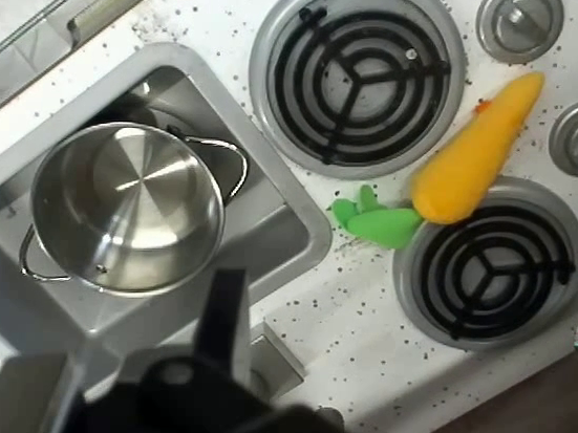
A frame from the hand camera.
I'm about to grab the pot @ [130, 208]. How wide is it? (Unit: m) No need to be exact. 0.13 metres
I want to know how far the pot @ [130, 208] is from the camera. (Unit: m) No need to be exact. 0.53 metres
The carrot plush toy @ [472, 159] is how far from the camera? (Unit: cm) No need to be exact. 48 centimetres
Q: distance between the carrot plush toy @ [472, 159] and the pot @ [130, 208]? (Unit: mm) 235 millimetres
